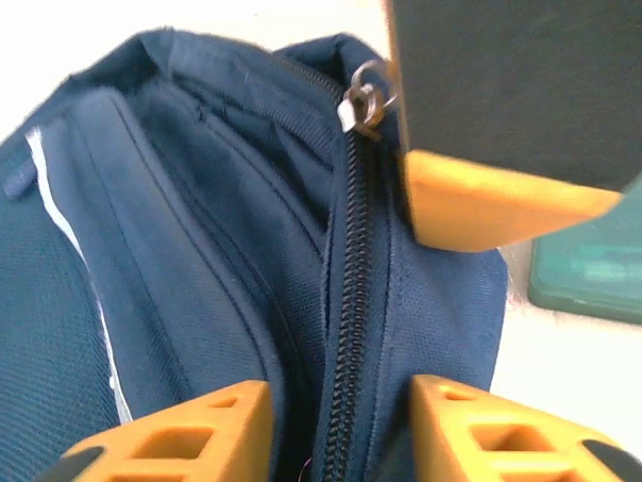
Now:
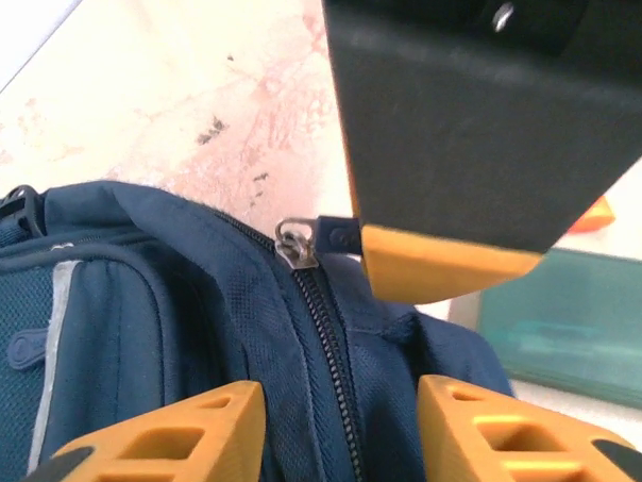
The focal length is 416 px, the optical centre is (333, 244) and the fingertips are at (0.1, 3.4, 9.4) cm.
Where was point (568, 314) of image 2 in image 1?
[641, 236]
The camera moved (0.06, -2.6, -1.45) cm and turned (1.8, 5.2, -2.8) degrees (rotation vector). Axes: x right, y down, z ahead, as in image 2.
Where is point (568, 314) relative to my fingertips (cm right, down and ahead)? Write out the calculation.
In image 1: (641, 236)
Lens distortion: small
With the camera's turn undone = (641, 236) rotated by (-1.8, -5.2, 2.8) degrees = (586, 262)
Parallax in y = 262 - 314 = -52 px
Pixels from centre = 262 - 244 = 18 px
Depth = (focal length * move down - pixels from centre * move ahead) / parallax = (416 * (-2.6) - 18 * (-1.45)) / (-52) = (-1081.6 - (-26.1)) / (-52) = -1055.5 / (-52) = 20.3 cm
Right of the camera = (x - centre x) * depth / focal length = (568 - 333) * 20.3 / 416 = 11.5 cm
Down from the camera = (y - centre y) * depth / focal length = (314 - 244) * 20.3 / 416 = 3.4 cm
From the fingertips = (right, down, depth) - fingertips = (11.5, 3.4, 20.3) - (0.1, 3.4, 9.4) = (11.4, 0.0, 10.9) cm
Between the fingers? no
